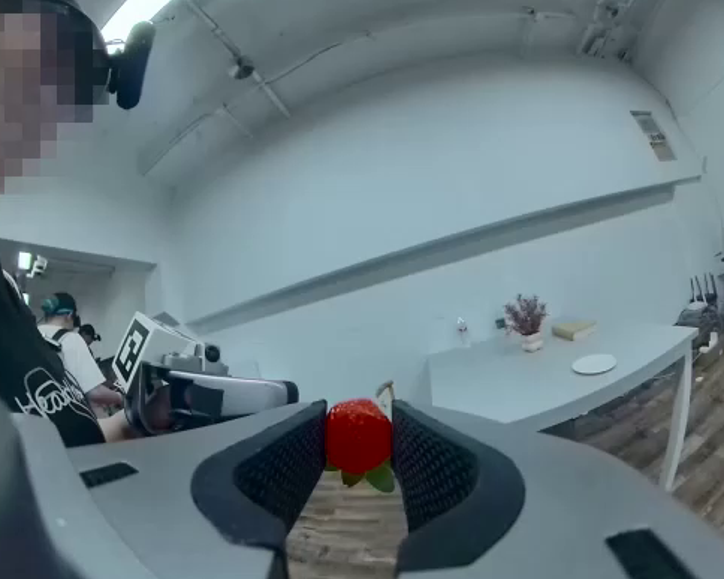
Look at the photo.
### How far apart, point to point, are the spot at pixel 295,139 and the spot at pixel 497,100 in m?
1.66

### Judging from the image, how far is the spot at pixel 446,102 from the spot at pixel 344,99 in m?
0.84

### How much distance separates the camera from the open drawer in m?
not visible

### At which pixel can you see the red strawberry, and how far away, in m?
358,437, 0.10 m

